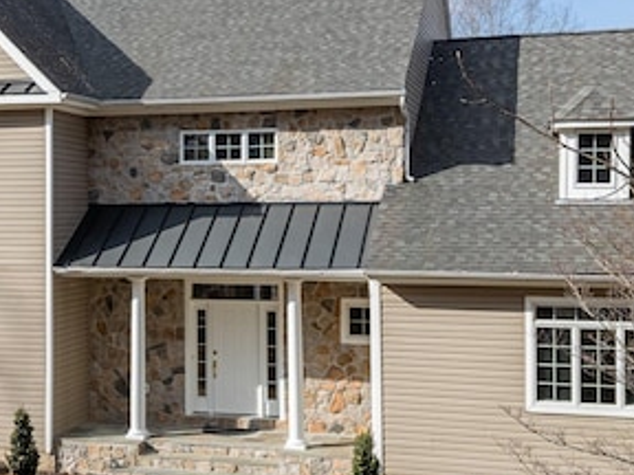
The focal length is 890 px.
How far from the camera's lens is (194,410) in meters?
16.8

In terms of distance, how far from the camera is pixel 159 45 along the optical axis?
17.7 metres

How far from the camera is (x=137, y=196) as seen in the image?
667 inches

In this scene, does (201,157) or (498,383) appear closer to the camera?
(498,383)

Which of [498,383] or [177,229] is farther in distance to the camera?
[177,229]

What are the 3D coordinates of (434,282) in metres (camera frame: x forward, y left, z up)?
(13.75, -1.76, -0.68)

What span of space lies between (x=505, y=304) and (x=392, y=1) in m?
7.00

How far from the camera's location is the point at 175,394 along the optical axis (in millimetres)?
16897

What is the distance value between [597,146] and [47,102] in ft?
30.2

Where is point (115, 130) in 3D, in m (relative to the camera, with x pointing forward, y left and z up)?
(17.02, 3.94, 2.09)

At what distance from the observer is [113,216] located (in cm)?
1660

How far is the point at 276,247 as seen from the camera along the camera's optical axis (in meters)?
15.4

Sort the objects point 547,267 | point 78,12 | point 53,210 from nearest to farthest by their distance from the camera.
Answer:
point 547,267, point 53,210, point 78,12

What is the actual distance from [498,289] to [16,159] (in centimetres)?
856

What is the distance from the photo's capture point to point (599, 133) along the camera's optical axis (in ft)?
48.2

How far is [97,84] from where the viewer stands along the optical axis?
17.0 metres

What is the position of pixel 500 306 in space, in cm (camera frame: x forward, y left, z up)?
(1361, -271, -103)

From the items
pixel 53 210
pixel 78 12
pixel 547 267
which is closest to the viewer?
pixel 547 267

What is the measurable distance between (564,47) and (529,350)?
283 inches

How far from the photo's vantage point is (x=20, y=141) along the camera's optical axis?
50.6 feet

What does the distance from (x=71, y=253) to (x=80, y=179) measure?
5.55 ft

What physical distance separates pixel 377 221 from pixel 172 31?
20.8 ft

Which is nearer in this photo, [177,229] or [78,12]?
[177,229]
